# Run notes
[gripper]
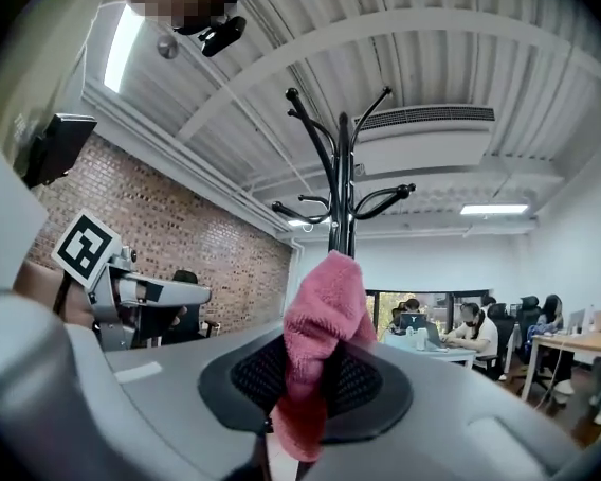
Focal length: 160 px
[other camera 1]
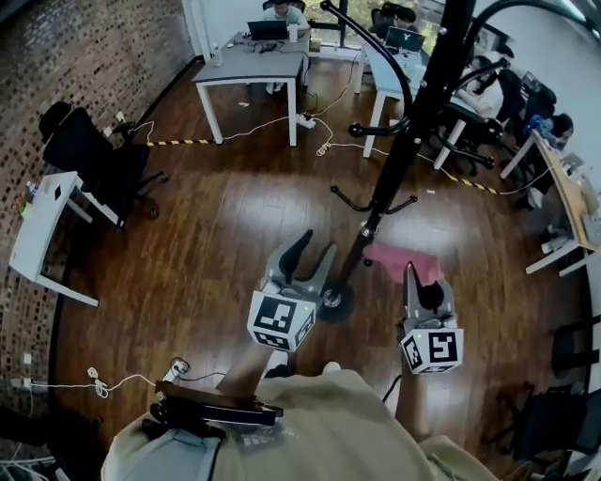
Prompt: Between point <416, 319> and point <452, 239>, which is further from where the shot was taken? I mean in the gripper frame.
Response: point <452, 239>

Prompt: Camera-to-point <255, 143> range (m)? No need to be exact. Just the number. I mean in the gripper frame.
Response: 2.0

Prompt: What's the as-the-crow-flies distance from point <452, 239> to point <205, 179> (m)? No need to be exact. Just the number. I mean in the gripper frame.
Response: 4.9

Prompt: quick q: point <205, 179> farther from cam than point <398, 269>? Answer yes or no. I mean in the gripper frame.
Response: No.

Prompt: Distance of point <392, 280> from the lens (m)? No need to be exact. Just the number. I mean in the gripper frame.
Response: 3.2

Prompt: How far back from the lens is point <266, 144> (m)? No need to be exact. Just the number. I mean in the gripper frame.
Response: 2.0

